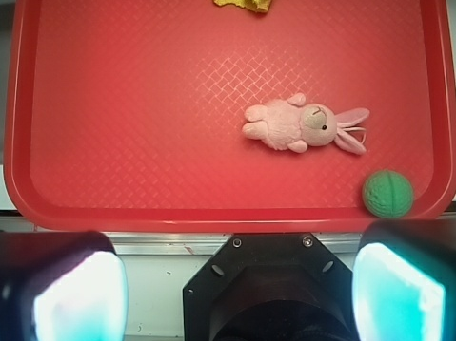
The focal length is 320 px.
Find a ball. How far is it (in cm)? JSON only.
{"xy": [386, 192], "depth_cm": 25.7}
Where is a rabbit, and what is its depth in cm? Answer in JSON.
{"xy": [300, 125], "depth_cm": 26.0}
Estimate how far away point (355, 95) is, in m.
0.287
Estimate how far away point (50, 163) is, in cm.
29.1
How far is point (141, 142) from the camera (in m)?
0.290
